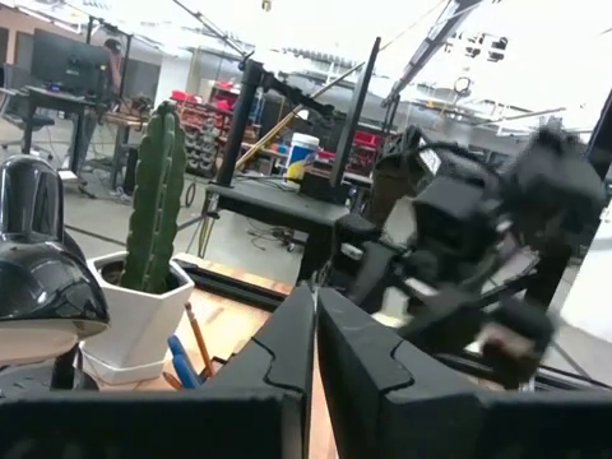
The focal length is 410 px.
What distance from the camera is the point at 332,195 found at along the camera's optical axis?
5.374ft

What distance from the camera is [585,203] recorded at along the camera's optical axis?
28.7 cm

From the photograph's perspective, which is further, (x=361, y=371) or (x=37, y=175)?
(x=37, y=175)

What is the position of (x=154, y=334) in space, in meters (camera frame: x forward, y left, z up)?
(0.577, 0.218, -0.151)

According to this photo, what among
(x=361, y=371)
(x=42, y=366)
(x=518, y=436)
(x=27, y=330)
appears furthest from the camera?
(x=42, y=366)

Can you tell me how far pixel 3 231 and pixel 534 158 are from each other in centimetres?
37.2

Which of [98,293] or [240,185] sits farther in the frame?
[240,185]

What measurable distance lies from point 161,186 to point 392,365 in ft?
1.570

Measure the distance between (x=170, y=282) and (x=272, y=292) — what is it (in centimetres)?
43.9

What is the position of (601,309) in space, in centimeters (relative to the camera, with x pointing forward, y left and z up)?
(390.9, -268.2, -72.8)

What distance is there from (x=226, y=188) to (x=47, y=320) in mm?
1213

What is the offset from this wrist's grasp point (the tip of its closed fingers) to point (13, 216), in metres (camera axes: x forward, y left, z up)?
(0.167, 0.210, 0.030)

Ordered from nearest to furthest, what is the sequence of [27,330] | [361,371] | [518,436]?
[518,436]
[361,371]
[27,330]

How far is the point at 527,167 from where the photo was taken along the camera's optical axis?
291 mm

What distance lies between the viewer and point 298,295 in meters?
0.098

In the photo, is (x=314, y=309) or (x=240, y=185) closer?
(x=314, y=309)

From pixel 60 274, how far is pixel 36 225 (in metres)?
0.042

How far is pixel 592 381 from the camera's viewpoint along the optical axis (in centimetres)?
97.8

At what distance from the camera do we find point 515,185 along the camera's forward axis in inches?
11.48

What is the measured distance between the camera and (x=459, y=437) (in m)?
0.040

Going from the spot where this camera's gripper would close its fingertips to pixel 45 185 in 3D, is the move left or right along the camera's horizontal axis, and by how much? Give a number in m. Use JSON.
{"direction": "left", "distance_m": 0.199}

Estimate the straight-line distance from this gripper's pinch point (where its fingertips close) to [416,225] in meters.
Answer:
0.222

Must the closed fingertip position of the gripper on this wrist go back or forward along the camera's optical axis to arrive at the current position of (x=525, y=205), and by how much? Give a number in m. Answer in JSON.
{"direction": "forward", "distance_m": 0.174}

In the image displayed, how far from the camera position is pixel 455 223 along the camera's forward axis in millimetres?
292

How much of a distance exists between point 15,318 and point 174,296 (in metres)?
0.324

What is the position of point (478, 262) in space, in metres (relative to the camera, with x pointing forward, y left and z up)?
(0.295, -0.120, -0.023)

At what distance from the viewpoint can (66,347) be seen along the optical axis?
1.000 feet
